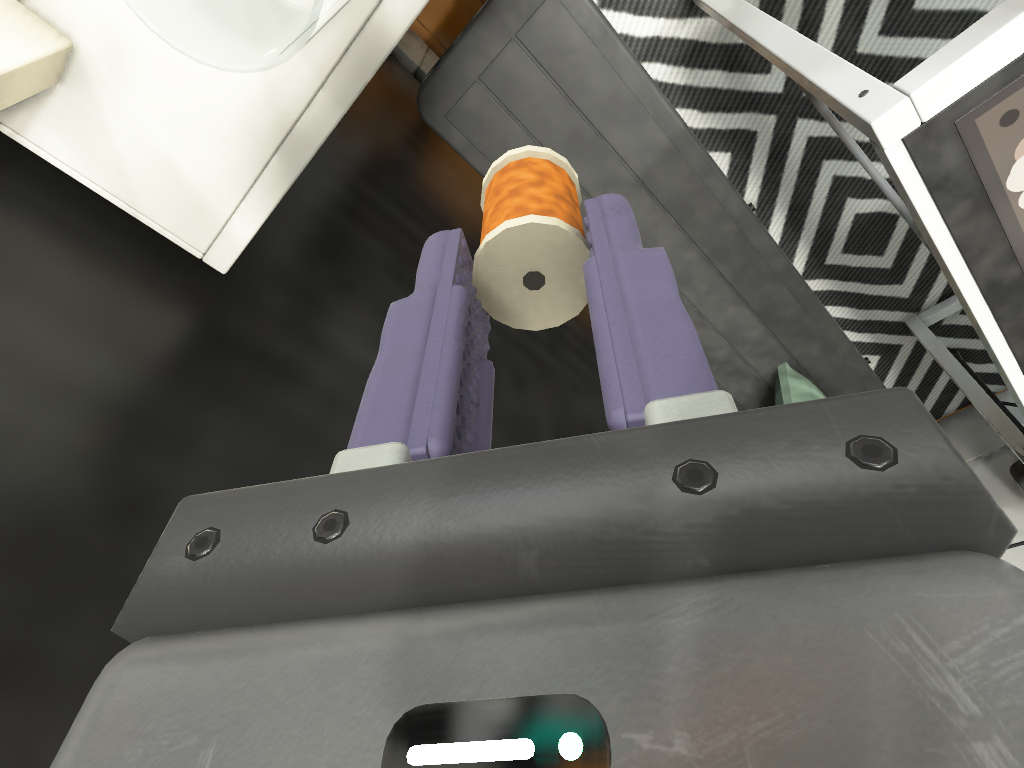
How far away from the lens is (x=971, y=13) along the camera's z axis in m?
1.08

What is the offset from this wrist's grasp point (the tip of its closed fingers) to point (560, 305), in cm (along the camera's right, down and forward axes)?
(0.7, 1.2, -0.2)

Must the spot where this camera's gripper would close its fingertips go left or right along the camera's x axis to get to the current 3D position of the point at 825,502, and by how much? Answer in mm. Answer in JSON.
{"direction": "right", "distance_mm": 25}

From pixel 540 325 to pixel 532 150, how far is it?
0.06 metres

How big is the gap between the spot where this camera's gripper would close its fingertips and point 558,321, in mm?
18

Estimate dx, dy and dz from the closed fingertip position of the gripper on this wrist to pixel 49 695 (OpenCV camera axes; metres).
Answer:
(-0.210, 0.170, 0.097)

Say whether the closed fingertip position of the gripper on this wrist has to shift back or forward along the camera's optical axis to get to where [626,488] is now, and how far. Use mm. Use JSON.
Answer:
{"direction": "back", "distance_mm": 88}

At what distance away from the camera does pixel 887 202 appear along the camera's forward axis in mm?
1337

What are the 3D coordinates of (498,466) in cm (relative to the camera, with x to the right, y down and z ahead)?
(-0.2, 1.0, 6.9)

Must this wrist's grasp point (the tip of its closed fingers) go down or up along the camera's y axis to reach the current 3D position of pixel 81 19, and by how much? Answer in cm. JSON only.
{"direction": "up", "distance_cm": 16.4}

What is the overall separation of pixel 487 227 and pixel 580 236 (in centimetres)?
2.6

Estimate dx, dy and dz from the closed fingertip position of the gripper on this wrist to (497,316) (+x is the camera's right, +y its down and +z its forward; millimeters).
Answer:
(-10, 15, 1)

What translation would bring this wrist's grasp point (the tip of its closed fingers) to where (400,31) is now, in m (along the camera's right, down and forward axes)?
(-0.067, -0.159, 0.155)

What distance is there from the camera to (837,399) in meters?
0.06

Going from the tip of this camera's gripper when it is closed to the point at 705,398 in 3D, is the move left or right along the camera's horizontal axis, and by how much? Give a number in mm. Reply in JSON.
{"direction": "right", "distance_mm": 22}

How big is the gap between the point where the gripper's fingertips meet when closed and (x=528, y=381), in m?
0.58

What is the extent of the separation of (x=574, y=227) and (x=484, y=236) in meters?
0.02

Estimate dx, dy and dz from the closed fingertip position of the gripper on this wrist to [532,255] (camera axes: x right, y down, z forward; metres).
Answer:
(-0.001, 0.001, -0.012)

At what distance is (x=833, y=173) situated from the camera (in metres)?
1.29

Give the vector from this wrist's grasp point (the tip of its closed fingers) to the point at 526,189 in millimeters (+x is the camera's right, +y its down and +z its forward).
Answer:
(-2, -19, -1)
